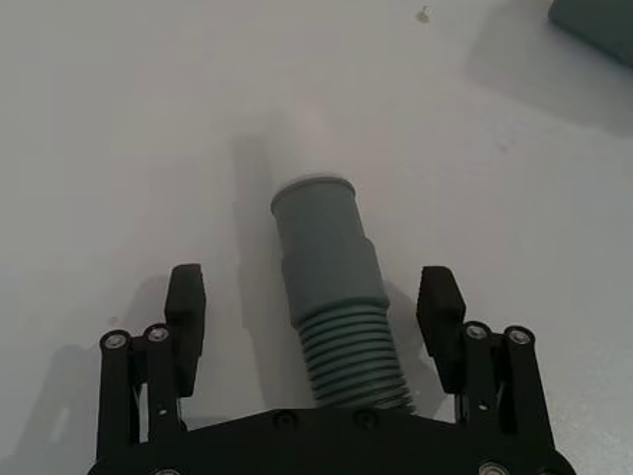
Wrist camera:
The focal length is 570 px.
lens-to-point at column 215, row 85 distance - 17 centimetres.
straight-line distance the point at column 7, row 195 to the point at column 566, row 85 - 19 centimetres.
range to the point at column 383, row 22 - 20 centimetres.
